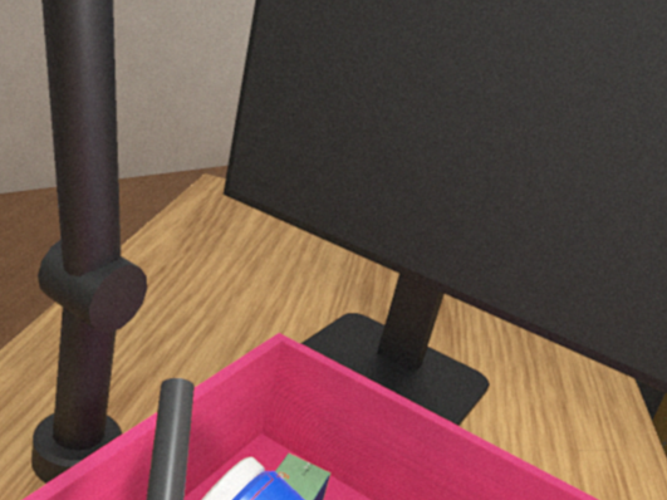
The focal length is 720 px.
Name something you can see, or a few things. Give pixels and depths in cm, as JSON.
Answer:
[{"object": "monitor", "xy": [521, 145], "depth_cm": 78.1}]

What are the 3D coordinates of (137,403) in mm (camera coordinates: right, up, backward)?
(-212, -166, -772)

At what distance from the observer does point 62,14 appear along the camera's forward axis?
0.456 m

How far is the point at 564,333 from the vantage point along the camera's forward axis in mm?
812

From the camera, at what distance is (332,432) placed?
0.725 metres

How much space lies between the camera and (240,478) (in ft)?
1.632

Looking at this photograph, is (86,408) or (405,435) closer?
(86,408)

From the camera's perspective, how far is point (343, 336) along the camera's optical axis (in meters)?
0.978

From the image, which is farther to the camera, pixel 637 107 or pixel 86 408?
pixel 637 107

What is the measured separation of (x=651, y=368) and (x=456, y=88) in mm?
356

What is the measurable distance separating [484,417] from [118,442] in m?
0.498

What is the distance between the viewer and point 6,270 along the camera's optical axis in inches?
100.07

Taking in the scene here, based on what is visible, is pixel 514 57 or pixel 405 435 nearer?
pixel 405 435

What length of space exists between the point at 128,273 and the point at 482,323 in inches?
26.66

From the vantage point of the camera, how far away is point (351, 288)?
3.716 feet

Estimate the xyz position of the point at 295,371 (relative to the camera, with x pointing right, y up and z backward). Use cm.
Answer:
(-3.9, -12.1, -72.7)

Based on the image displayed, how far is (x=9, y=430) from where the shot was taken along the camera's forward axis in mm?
693

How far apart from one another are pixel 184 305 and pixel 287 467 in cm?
36.1
